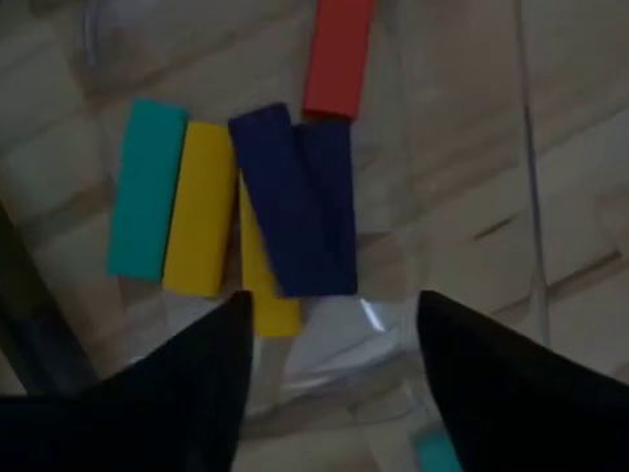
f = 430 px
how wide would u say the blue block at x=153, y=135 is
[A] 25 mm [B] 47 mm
A
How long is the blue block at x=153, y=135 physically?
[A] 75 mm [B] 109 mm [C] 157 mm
A
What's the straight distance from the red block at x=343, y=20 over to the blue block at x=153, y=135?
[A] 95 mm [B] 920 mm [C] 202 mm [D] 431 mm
A
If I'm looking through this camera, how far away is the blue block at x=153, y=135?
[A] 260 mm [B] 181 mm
B
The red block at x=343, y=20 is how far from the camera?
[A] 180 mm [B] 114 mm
A
